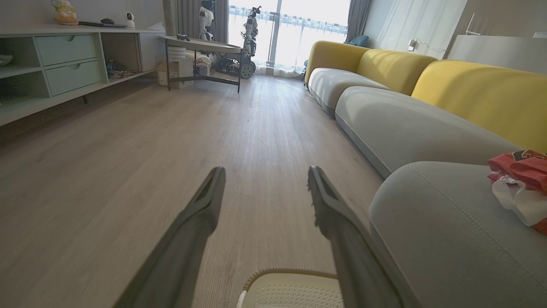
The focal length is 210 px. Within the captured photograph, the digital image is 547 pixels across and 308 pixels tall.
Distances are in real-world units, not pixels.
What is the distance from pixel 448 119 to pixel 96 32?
2.038m

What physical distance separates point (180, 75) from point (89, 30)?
90.0 centimetres

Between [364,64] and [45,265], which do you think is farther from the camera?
[364,64]

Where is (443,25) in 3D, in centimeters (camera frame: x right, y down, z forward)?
(156.9, -111.9, 184.3)

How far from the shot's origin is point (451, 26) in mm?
1746

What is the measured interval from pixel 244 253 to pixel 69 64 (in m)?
1.402

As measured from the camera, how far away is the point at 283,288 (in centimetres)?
44.5

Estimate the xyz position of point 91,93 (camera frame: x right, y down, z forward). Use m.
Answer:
(-1.500, -0.450, 1.697)

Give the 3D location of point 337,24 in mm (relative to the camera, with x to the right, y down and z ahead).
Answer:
(1127, -2124, 3561)

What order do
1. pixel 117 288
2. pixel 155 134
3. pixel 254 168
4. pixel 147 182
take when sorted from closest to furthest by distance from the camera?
pixel 117 288
pixel 147 182
pixel 254 168
pixel 155 134

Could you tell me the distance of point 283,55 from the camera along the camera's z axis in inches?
147.01

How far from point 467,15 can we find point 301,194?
2.131 metres

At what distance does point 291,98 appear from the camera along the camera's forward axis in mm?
2432

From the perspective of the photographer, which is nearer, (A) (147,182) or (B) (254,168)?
(A) (147,182)

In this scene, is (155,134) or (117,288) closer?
(117,288)

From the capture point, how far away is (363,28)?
353.9cm

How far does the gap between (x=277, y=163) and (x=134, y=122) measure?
3.142 feet

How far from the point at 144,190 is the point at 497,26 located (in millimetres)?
2723

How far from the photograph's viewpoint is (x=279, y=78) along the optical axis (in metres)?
3.599

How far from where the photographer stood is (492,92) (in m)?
1.077

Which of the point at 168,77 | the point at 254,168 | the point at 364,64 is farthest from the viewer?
the point at 364,64

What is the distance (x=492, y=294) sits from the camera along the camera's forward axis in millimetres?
324

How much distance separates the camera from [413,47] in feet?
7.268
